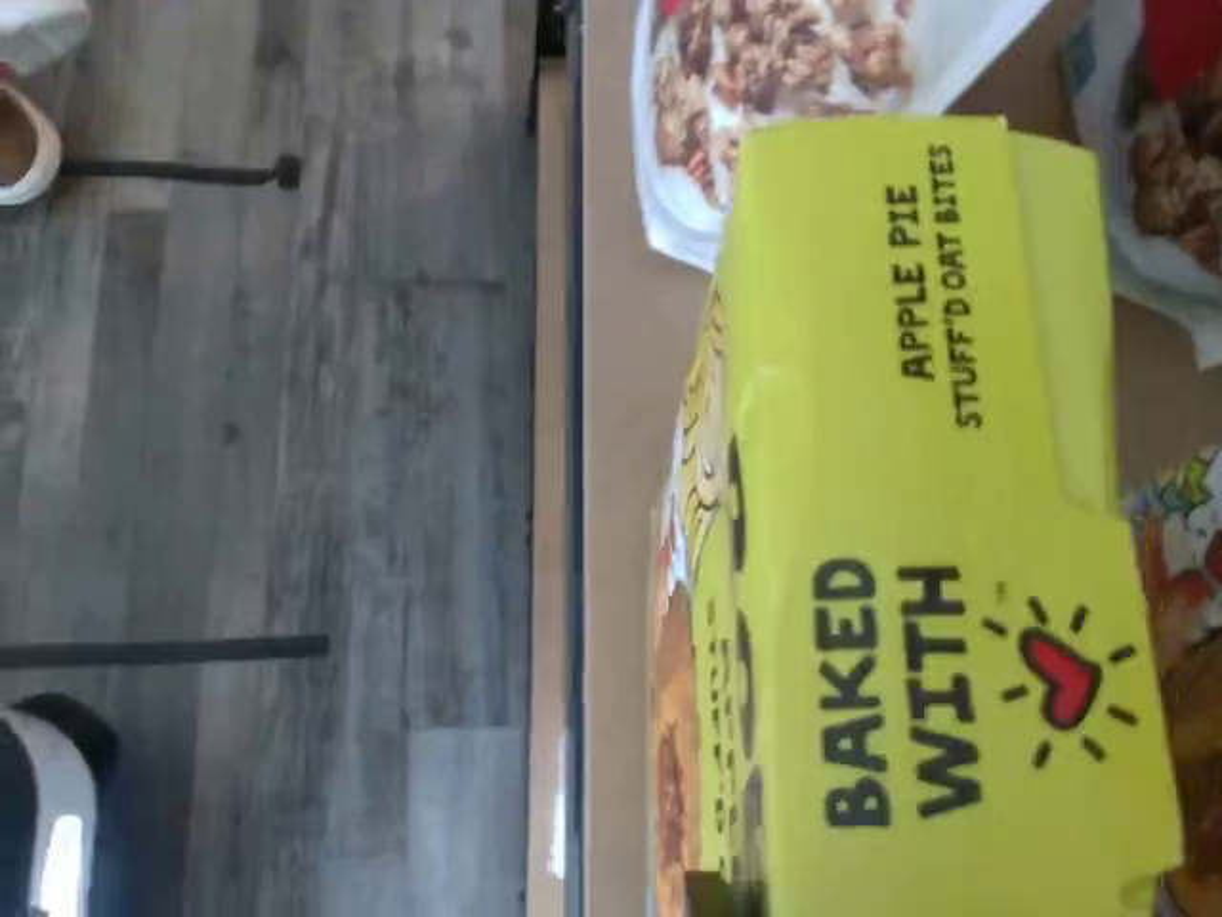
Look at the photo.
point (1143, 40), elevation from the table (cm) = 4.1
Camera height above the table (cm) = 28.6
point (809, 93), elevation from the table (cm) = 8.6
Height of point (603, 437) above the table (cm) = 0.0
